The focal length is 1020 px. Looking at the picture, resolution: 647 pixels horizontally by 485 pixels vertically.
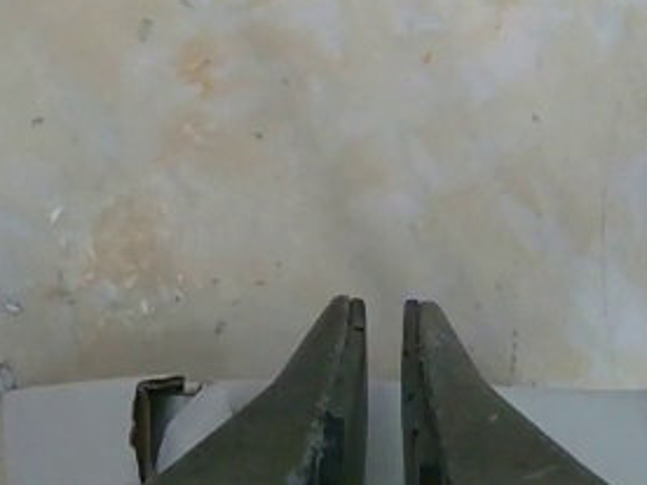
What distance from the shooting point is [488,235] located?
276 mm

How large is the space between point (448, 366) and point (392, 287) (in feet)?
0.469

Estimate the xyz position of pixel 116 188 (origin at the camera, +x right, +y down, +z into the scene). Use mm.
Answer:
(-46, -12, 228)

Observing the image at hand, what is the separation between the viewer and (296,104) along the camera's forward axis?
0.834ft

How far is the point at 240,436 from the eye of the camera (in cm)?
9.5

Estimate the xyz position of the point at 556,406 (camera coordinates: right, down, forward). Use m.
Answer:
(0.039, 0.027, 0.169)

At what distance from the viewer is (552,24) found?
0.303 metres

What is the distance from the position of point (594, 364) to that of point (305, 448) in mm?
210

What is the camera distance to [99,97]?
230 millimetres

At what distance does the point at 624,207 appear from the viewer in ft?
0.998

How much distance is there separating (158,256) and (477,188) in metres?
0.094

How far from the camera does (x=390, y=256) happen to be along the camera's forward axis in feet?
0.852

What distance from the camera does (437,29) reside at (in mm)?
281

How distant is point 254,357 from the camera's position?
237 mm

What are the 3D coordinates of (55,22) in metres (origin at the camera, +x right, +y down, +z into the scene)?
(-0.060, -0.049, 0.228)
